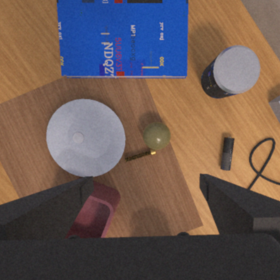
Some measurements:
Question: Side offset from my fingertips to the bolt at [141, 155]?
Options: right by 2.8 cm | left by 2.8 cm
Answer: left by 2.8 cm

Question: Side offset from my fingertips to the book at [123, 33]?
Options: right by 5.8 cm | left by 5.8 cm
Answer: left by 5.8 cm

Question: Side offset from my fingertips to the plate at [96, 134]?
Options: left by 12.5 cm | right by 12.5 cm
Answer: left by 12.5 cm

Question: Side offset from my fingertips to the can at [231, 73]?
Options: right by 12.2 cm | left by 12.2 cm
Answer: right by 12.2 cm

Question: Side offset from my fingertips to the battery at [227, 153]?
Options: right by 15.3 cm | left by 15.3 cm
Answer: right by 15.3 cm

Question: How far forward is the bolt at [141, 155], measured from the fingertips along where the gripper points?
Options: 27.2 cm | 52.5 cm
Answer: 27.2 cm

